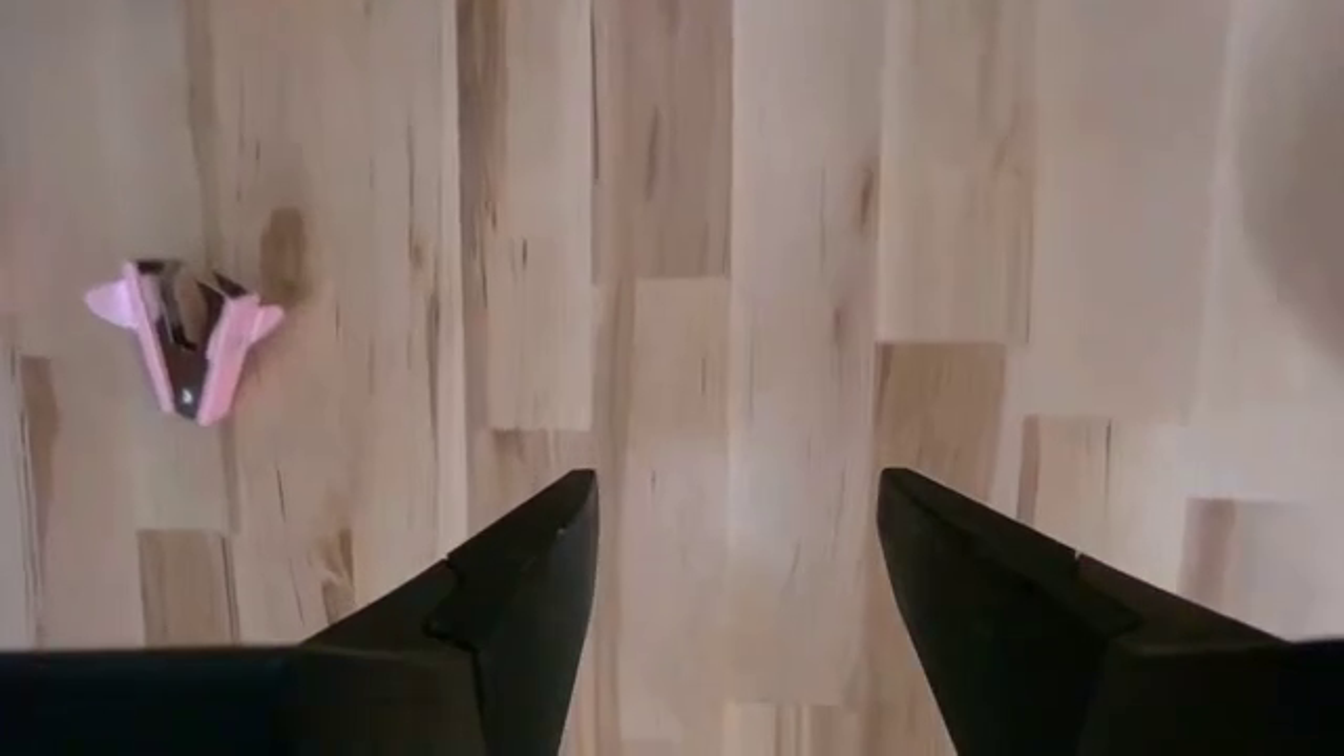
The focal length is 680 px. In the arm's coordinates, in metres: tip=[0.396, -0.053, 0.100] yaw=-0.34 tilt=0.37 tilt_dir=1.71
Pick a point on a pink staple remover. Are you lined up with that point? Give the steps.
Pink staple remover: at (187, 334)
Where the gripper would land: (775, 426)
Offset right in the image ≈ -0.195 m
Offset up in the image ≈ 0.027 m
Image right, in the arm's axes = (cos(yaw), sin(yaw)) = (cos(-0.34), sin(-0.34)) = (0.943, -0.333)
Image up, in the arm's axes = (-sin(yaw), cos(yaw)) = (0.333, 0.943)
Move = offset right × image right + offset up × image up = -0.195 × (0.943, -0.333) + 0.027 × (0.333, 0.943) = (-0.175, 0.090) m
Goal = tip + move = (0.396, -0.053) + (-0.175, 0.090) = (0.221, 0.037) m
Distance to move = √((-0.175)² + 0.090²) = 0.197 m
Lined up (within 0.02 m)? 0.197 ≥ 0.02, so no
